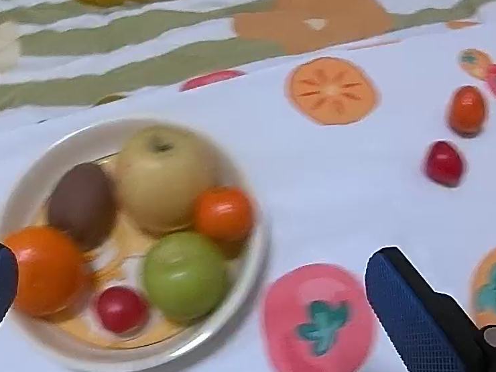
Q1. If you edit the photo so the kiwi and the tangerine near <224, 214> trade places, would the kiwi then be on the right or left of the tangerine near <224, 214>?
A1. right

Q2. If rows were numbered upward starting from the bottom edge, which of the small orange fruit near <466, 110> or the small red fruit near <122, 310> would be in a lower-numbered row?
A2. the small red fruit

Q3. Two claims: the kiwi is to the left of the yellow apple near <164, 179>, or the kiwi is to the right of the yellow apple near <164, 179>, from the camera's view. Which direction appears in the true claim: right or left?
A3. left

